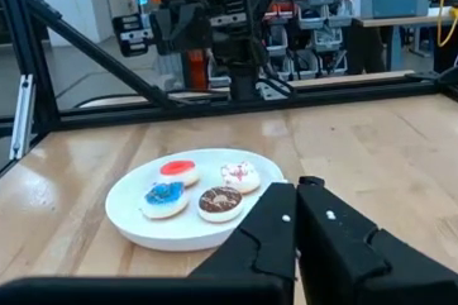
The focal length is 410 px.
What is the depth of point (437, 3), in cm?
233.0
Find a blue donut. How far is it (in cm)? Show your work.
Position in the image: (166, 194)
Opposite edges: (146, 195), (182, 192)
Apparent size = sqrt((182 - 146)^2 + (195 - 192)^2) = 36 px
Real size: about 4.1 cm
Distance from the camera = focal length * real size / apparent size = 410 * 4.1 / 36 = 46.7 cm
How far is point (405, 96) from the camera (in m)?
0.752
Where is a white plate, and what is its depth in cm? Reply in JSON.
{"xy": [182, 233], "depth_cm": 40.4}
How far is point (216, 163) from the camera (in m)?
0.527
